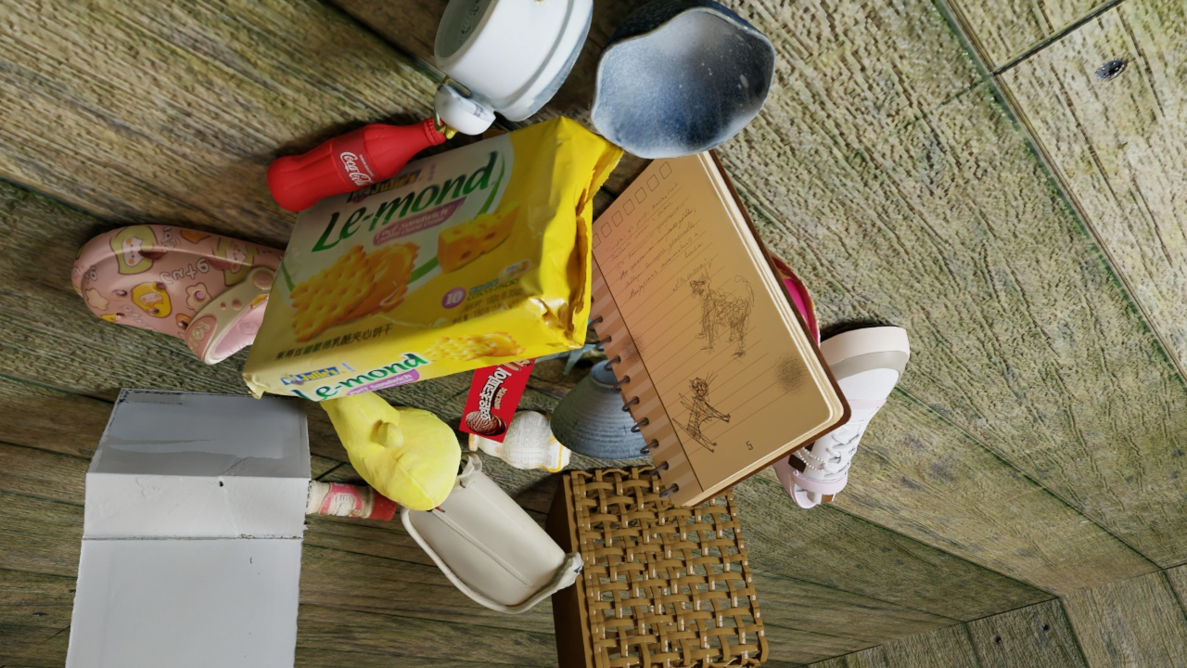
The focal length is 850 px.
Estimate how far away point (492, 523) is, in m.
0.94
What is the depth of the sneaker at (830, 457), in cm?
92.8
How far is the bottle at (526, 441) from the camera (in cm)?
91.3
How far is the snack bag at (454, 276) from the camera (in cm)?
53.6
